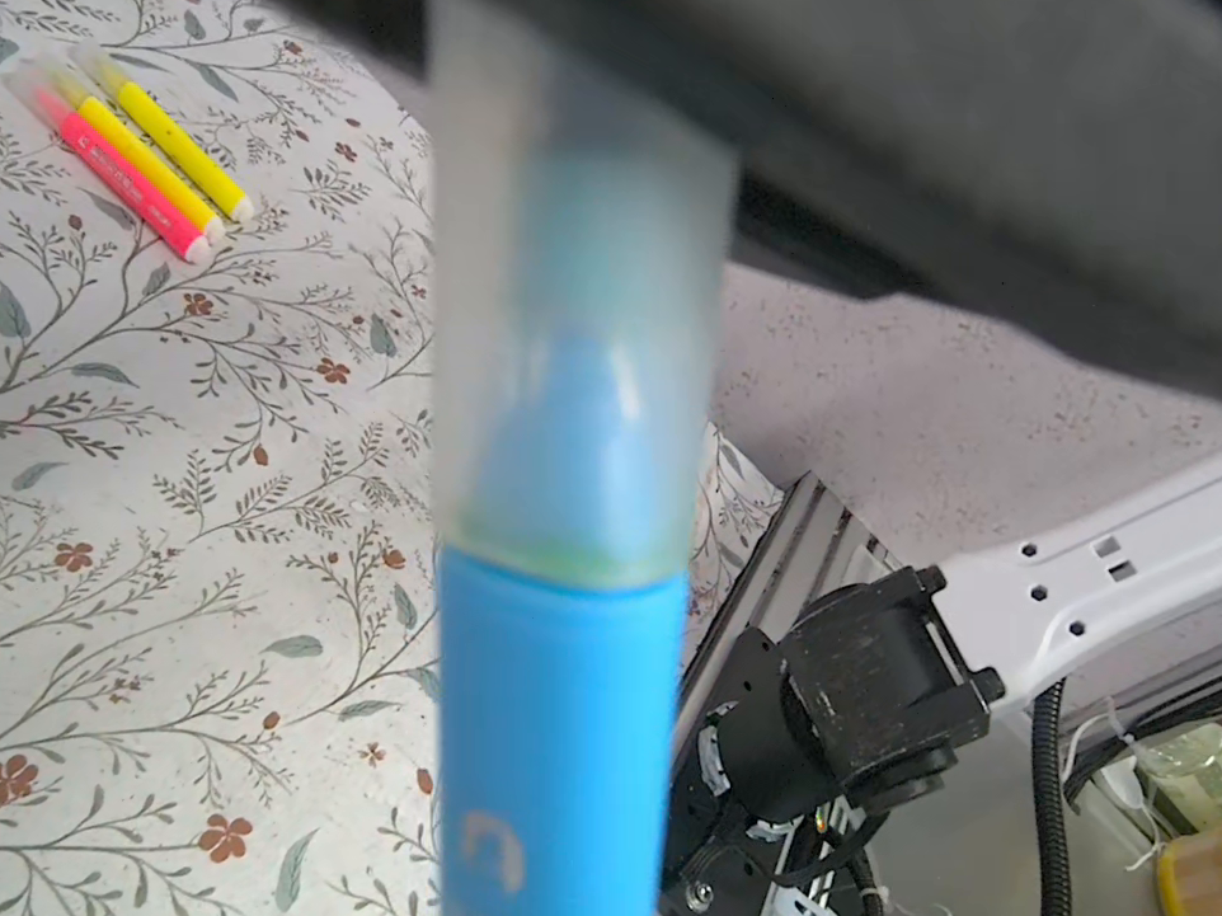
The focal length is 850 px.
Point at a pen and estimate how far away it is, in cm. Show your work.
Position in the image: (95, 60)
Edges: (83, 46), (250, 220)
Apparent size = √((250 − 83)² + (220 − 46)²) = 241 px
True size ≈ 15.0 cm
Depth = focal length × true size / apparent size = 850 × 15.0 / 241 = 52.9 cm
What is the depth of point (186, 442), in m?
0.403
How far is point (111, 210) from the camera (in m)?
0.455
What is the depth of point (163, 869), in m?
0.303
